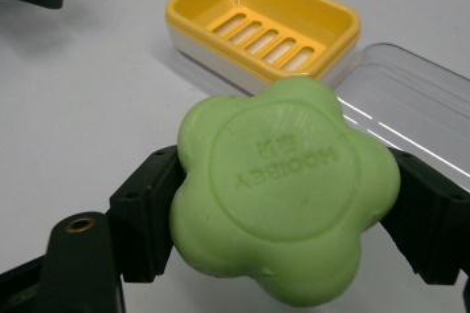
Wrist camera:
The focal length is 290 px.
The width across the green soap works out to 55 millimeters.
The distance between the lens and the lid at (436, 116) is 201 millimeters.
